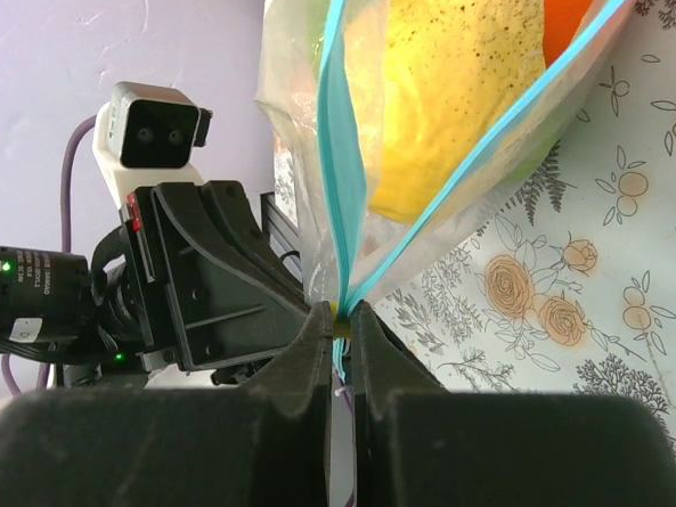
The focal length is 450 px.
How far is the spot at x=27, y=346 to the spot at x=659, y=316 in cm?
34.0 centimetres
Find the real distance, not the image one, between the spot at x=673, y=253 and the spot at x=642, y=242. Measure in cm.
1.3 centimetres
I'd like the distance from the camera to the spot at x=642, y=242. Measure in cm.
19.1 centimetres
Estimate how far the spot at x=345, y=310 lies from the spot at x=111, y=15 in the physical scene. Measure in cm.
57.5 centimetres
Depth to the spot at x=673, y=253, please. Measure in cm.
18.0 centimetres
